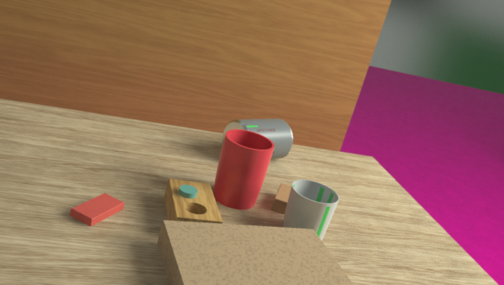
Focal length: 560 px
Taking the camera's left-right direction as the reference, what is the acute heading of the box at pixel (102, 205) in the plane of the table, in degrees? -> 65 degrees
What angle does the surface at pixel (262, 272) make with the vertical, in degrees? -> 90 degrees
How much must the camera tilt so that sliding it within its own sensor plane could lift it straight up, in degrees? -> 20 degrees
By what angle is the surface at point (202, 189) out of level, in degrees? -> 0 degrees
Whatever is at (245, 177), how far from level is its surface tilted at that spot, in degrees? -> 88 degrees
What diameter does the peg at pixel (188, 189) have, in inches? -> 1 inch
